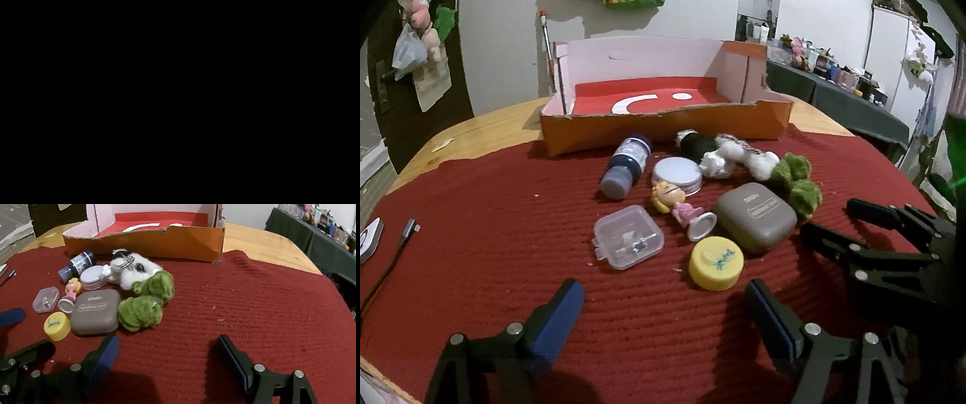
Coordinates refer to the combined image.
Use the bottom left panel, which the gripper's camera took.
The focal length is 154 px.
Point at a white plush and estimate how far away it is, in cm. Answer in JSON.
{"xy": [133, 274], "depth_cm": 14.7}
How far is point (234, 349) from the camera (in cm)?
8.9
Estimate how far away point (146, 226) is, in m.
0.34
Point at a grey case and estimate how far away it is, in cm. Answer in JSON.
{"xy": [96, 312], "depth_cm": 12.1}
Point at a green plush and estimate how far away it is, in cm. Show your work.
Pixel: (142, 311)
Opposite edges: (118, 317), (163, 310)
Apparent span = sqrt((163 - 118)**2 + (317 - 310)**2) = 46 px
Actual span ~ 3.8 cm
Depth = focal length * actual span / apparent span = 154 * 3.8 / 46 = 12.7 cm
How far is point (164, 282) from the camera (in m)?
0.13
